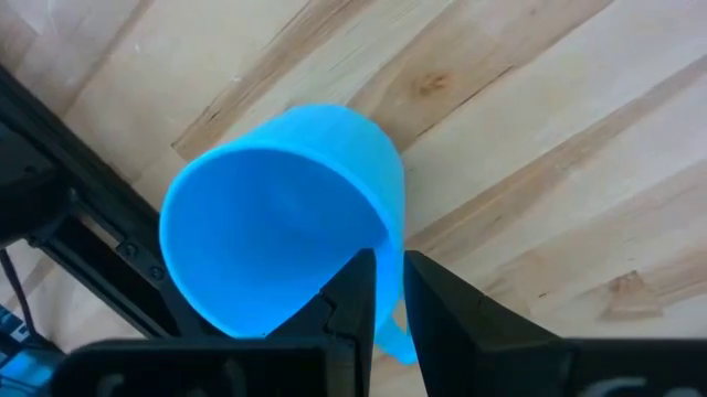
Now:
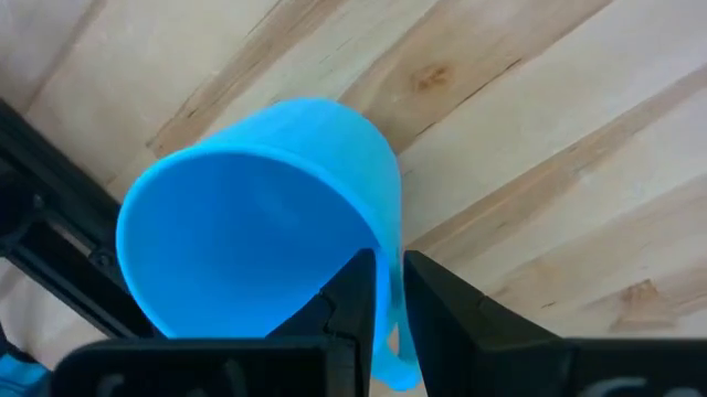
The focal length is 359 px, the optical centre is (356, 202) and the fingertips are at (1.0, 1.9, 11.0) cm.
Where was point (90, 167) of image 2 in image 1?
[118, 165]
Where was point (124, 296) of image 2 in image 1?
[147, 286]
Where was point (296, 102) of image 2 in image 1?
[310, 106]
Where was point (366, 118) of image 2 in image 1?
[372, 121]
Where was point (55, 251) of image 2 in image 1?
[85, 244]
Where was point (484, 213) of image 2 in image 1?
[480, 208]
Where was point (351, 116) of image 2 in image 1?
[359, 119]
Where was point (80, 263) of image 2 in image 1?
[107, 254]
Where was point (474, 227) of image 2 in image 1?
[471, 222]
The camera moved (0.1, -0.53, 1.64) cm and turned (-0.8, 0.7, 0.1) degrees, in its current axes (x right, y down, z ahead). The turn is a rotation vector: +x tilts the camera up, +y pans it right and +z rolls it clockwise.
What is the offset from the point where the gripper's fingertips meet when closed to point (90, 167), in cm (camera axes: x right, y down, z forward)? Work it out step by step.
Same point in image 1: (118, 165)
Lens distortion: small
Without the rotation = (118, 165) rotated by (0.8, -0.7, -0.1) degrees = (111, 160)
Shift in x = 111 - 90 = 21 px
Pixels from centre = 111 - 356 = -245 px
Depth = (focal length * move right - pixels from centre * move ahead) / shift = (359 * 0.1 - (-245) * 1.64) / 21 = (35.9 - (-401.8)) / 21 = 437.7 / 21 = 20.8 cm
Right of the camera: about -15.6 cm
Down from the camera: about -2.1 cm
From the fingertips = (right, down, depth) - fingertips = (-15.6, -2.1, 20.8) - (1.0, 1.9, 11.0) = (-16.6, -4.0, 9.8) cm
Between the fingers? no
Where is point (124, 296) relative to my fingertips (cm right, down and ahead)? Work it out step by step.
Same point in image 1: (147, 286)
Lens distortion: small
Without the rotation = (147, 286) rotated by (0.8, -0.7, -0.1) degrees = (142, 282)
Shift in x = 142 - 124 = 18 px
Pixels from centre = 142 - 356 = -214 px
Depth = (focal length * move right - pixels from centre * move ahead) / shift = (359 * 0.1 - (-214) * 1.64) / 18 = (35.9 - (-350.96)) / 18 = 386.86 / 18 = 21.5 cm
Right of the camera: about -14.1 cm
Down from the camera: about 5.7 cm
From the fingertips = (right, down, depth) - fingertips = (-14.1, 5.7, 21.5) - (1.0, 1.9, 11.0) = (-15.1, 3.8, 10.5) cm
Between the fingers? no
